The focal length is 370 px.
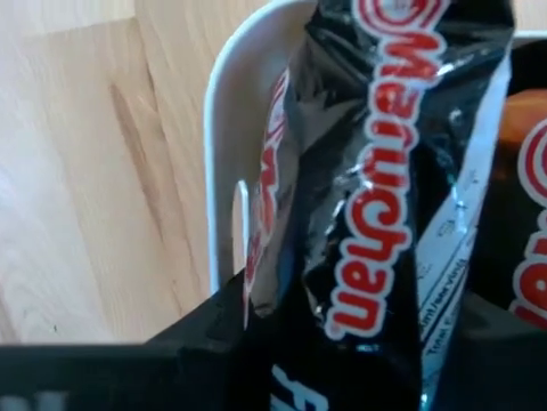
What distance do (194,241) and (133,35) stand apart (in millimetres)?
84

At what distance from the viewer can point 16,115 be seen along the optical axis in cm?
15.5

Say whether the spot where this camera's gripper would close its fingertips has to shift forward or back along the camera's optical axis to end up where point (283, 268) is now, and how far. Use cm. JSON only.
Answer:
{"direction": "back", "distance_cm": 5.0}

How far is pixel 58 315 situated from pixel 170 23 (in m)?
0.137

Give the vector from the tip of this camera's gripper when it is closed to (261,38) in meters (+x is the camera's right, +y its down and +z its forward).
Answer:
(-0.020, -0.080, 0.029)

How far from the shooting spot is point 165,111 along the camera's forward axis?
14.9cm

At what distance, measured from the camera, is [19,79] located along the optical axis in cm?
15.1

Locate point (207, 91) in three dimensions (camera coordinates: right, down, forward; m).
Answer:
(-0.025, -0.043, 0.142)

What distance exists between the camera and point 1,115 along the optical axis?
0.509 ft

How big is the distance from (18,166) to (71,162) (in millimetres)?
23

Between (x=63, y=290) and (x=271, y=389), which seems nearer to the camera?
(x=271, y=389)

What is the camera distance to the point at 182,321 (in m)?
0.065

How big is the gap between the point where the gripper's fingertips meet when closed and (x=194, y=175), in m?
0.073

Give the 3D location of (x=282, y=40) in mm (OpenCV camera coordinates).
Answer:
(3, -61, 138)

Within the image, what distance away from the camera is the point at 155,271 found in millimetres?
165

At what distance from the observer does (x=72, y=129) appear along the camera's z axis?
15.4 centimetres

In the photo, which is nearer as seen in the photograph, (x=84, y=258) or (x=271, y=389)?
(x=271, y=389)

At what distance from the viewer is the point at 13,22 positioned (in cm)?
14.6

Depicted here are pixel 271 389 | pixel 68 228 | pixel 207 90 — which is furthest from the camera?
pixel 68 228

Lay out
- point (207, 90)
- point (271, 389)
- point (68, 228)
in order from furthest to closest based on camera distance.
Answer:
point (68, 228)
point (207, 90)
point (271, 389)

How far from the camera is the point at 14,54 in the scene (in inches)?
5.87

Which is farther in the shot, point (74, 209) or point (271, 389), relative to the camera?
point (74, 209)

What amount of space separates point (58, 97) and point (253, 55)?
80 millimetres

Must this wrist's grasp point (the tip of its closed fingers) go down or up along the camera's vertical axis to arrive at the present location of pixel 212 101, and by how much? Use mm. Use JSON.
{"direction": "up", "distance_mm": 59}

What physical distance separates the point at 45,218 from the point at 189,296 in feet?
0.231

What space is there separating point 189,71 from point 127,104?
29mm

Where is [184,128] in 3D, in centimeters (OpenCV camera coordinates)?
(-3.5, -3.1, 15.0)
